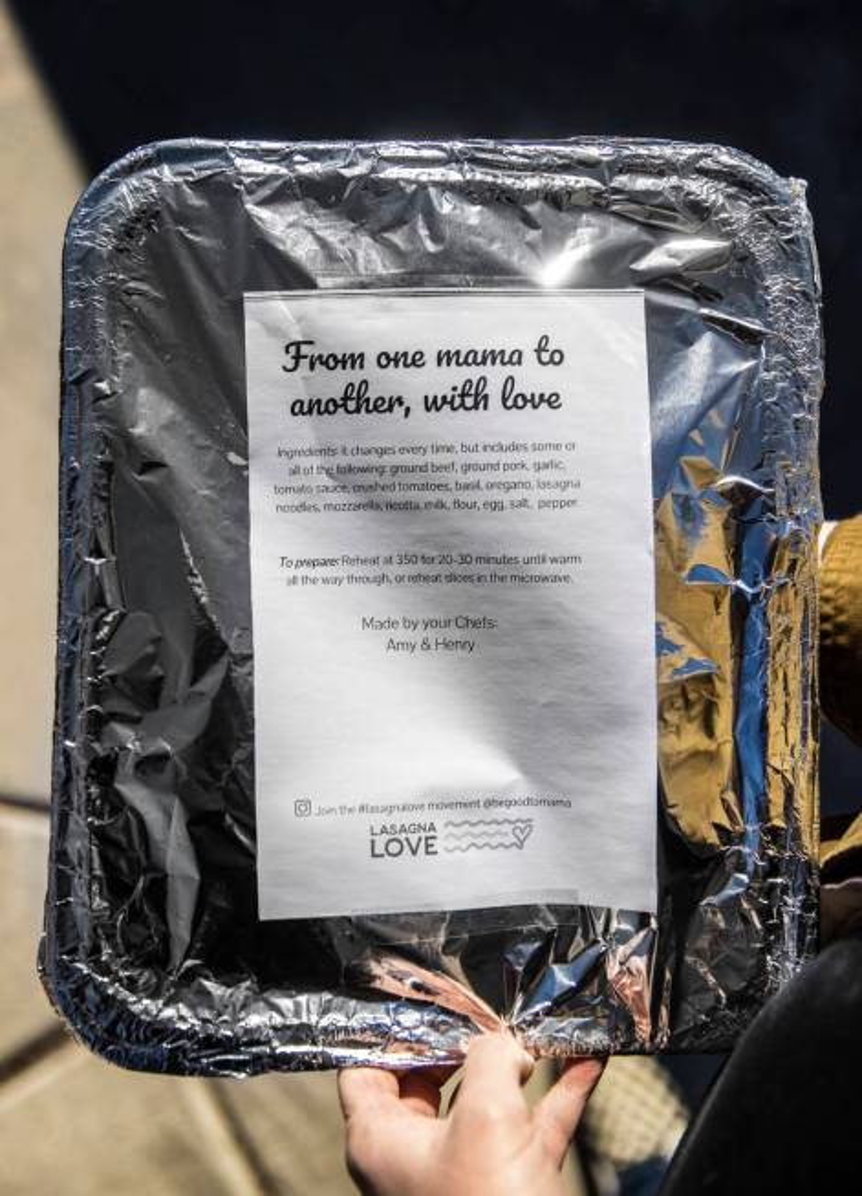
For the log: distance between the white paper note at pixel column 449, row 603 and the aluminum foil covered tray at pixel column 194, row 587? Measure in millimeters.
89
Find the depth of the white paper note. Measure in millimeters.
579
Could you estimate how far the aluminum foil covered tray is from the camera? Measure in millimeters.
579
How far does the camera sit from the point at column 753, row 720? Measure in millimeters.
587
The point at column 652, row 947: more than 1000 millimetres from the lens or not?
no
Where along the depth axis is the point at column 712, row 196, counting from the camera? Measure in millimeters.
593
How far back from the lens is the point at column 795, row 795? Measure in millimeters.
590
